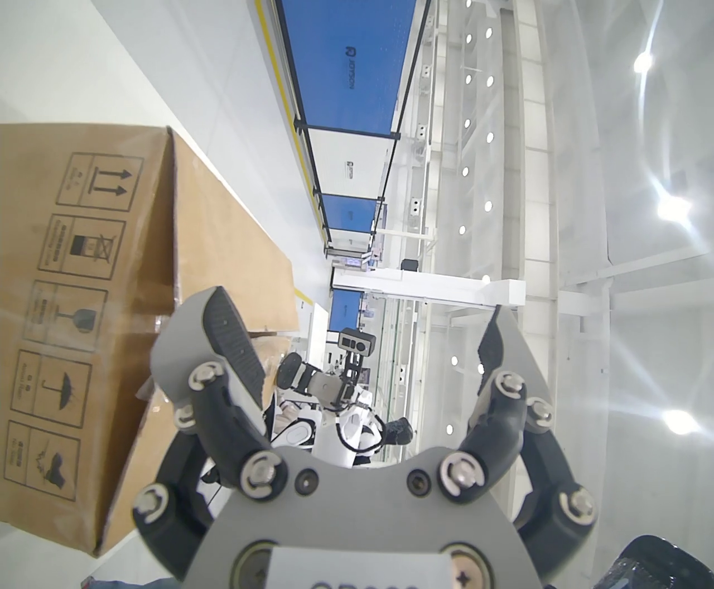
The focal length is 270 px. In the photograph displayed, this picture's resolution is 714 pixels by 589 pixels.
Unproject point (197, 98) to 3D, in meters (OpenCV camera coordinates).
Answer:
(-0.831, -0.972, 1.255)

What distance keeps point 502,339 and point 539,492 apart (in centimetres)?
4.5

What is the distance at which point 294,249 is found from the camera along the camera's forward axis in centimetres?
363.5

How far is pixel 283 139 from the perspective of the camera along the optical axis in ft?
8.628

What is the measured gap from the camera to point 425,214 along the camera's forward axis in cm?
683.9

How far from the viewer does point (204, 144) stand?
137.8 centimetres

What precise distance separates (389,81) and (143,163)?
2876 mm

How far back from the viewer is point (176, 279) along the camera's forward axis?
13.6 cm

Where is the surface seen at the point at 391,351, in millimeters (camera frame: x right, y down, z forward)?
(710, 1479, 6995)

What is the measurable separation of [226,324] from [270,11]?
274.8 centimetres

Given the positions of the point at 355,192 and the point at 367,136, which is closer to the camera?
the point at 367,136

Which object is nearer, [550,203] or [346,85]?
[346,85]

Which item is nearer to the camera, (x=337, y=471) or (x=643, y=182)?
(x=337, y=471)

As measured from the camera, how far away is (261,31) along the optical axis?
5.925 ft

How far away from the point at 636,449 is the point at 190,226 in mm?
4693

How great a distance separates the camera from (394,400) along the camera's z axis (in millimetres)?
6820

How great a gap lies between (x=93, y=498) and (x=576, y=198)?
5.684 metres

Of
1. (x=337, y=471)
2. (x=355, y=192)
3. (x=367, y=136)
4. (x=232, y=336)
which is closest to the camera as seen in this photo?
(x=337, y=471)

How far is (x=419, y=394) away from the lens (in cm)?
665.8

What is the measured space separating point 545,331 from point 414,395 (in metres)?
3.408

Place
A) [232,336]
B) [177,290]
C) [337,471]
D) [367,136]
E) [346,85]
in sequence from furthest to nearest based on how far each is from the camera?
[367,136], [346,85], [177,290], [232,336], [337,471]

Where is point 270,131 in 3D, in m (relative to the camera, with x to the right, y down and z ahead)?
(-0.820, -1.420, 2.264)

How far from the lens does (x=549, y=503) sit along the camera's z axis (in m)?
0.062
